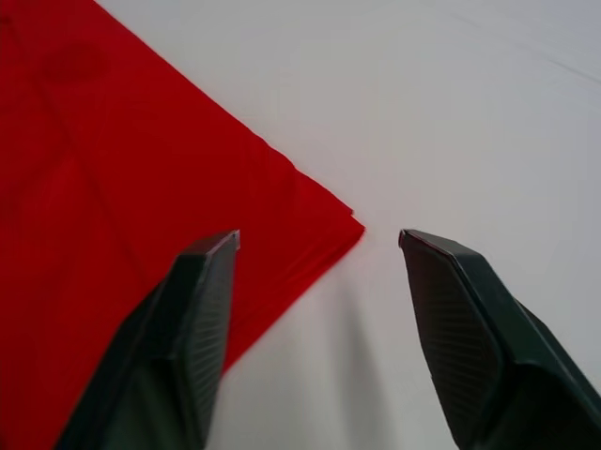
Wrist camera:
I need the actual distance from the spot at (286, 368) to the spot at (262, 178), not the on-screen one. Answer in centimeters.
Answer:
As the crow flies, the spot at (286, 368) to the spot at (262, 178) is 8.9 cm.
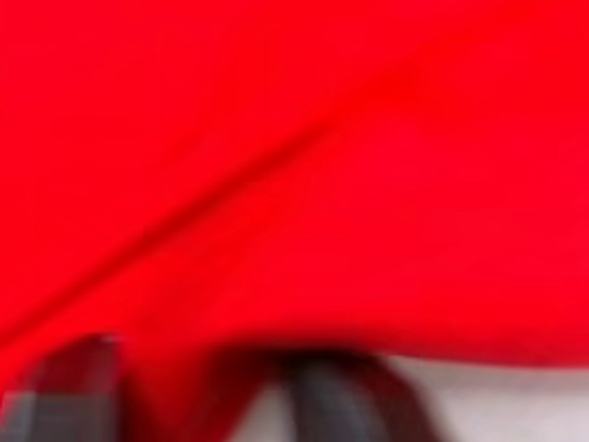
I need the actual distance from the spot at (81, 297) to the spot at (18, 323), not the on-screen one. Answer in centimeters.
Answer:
As the crow flies, the spot at (81, 297) to the spot at (18, 323) is 1.0 cm.
